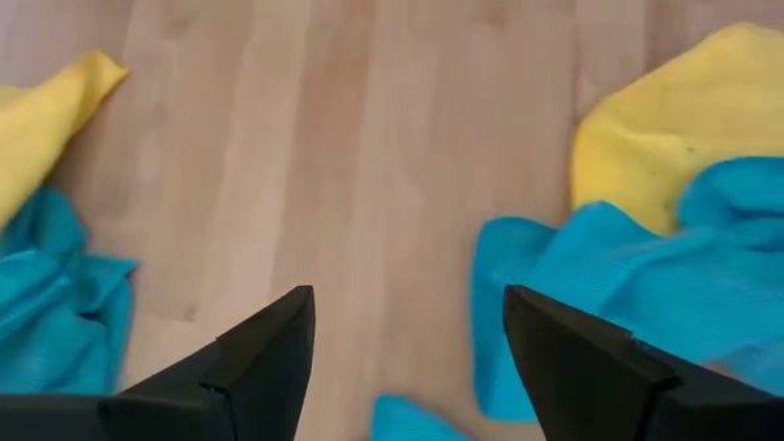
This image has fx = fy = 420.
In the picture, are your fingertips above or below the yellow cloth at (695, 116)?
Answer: In the picture, the fingertips are below the yellow cloth at (695, 116).
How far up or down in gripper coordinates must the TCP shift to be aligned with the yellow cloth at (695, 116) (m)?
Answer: Shift 0.037 metres up.
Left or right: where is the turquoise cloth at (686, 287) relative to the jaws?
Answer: For the turquoise cloth at (686, 287), it's right.
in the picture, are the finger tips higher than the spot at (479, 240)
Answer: No.
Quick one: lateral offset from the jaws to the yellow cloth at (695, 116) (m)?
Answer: My estimate is 0.201 metres right.
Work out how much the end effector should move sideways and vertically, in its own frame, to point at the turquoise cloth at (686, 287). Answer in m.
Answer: Shift 0.147 metres right and 0.038 metres down.
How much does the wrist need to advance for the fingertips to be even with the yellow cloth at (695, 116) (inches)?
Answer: Looks like 7.4 inches.
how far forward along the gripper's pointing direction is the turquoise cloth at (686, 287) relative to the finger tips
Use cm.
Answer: The turquoise cloth at (686, 287) is 9.1 centimetres ahead.
